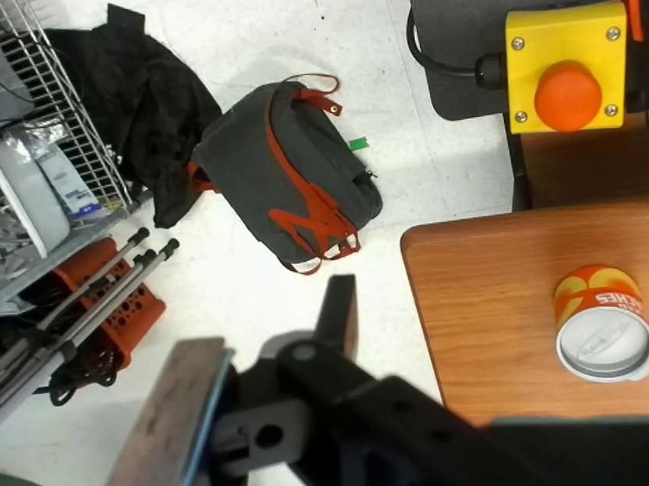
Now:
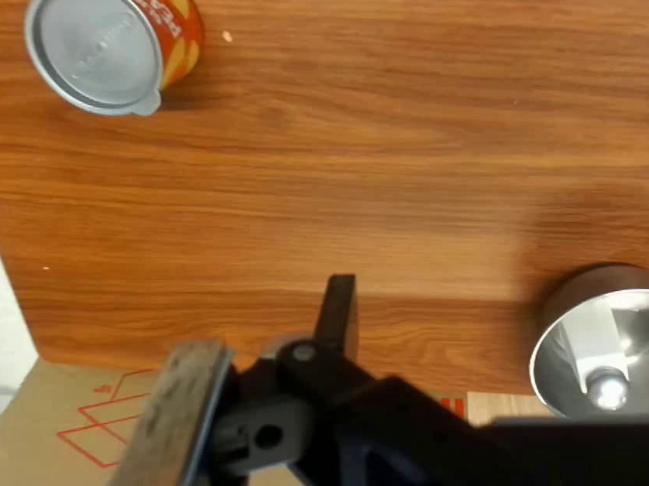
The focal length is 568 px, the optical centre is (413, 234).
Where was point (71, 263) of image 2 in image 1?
hidden
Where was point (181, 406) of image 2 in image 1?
on the gripper
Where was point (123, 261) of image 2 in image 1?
hidden
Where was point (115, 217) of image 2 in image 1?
hidden
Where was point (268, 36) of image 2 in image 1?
out of view
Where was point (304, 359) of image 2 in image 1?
on the gripper
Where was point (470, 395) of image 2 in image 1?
out of view
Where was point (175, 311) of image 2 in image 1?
hidden
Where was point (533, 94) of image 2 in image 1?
out of view
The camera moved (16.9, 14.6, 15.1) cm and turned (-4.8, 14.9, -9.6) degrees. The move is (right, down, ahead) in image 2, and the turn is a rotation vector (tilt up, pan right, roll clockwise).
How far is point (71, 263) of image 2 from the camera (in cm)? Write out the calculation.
In image 1: hidden, so can't triangulate
Depth by eye ≈ 41.1 cm
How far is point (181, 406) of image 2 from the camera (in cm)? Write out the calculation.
In image 1: it moves with the camera, so can't triangulate
Depth by eye ≈ 9.8 cm
